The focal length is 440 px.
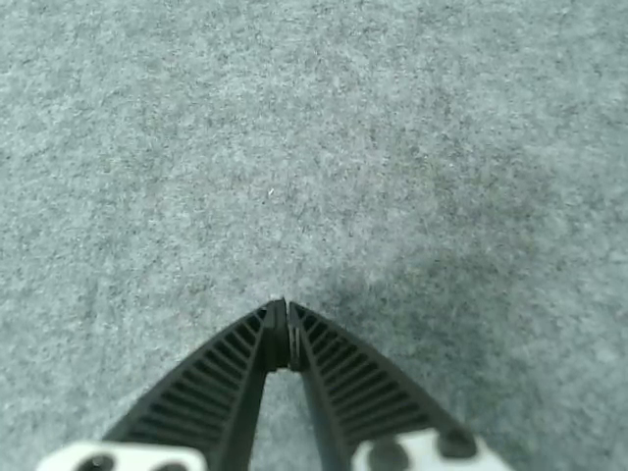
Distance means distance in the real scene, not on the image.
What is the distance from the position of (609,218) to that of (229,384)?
6.22 inches

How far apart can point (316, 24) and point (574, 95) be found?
125 millimetres

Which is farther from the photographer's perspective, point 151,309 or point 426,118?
point 426,118

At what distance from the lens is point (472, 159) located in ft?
0.612

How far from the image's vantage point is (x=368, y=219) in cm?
18.0

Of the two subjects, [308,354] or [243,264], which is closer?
[308,354]

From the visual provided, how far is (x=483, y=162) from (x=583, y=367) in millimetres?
86

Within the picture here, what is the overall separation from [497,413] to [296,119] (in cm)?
14.3

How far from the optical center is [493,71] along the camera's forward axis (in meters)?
0.204

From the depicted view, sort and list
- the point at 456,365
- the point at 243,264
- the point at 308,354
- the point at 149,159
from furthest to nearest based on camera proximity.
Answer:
the point at 149,159
the point at 243,264
the point at 456,365
the point at 308,354

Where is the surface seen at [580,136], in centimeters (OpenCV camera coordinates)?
(11.3, -4.2, 18.7)

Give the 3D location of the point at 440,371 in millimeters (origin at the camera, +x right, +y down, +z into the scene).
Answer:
(45, 48, 156)

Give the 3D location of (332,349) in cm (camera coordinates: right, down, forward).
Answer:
(0.5, 2.8, 10.8)

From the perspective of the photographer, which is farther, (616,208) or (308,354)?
(616,208)

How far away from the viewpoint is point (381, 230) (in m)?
0.178

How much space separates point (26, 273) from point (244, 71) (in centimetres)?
13.2

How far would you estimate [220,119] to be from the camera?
0.205 metres

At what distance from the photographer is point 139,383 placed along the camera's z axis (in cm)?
16.2

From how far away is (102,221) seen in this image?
0.620 ft

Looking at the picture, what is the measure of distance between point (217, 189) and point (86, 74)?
0.327 feet

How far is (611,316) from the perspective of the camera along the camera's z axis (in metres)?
0.158

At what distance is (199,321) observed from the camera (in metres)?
0.170

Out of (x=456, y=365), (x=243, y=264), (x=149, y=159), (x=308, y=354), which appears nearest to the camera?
(x=308, y=354)
